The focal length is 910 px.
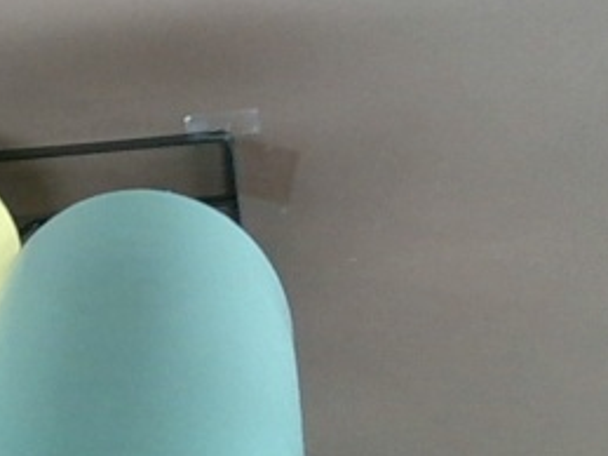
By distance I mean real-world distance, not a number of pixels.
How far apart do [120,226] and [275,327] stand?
3.9 cm

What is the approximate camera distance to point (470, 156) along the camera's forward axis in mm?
384

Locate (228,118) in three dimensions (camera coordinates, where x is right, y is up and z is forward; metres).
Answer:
(-0.031, 0.045, 0.372)

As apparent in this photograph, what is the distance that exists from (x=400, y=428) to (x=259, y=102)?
16.4cm

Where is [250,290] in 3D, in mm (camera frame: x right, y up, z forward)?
(-11, -12, 183)

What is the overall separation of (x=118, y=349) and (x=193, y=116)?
23.0 centimetres

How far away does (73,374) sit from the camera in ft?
0.48

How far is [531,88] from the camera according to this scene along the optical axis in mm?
376

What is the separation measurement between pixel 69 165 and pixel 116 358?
23.9cm

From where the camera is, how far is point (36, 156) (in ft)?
1.21

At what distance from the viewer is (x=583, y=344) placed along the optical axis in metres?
0.42

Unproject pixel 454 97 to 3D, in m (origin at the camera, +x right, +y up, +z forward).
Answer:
(0.060, 0.053, 0.375)

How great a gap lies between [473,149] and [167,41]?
13.2cm

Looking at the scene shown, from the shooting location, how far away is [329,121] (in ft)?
1.23

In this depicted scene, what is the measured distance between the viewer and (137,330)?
0.16 metres

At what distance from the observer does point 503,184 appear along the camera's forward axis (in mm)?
389

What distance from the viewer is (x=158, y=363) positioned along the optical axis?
149mm

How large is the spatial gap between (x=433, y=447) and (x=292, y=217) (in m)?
0.13
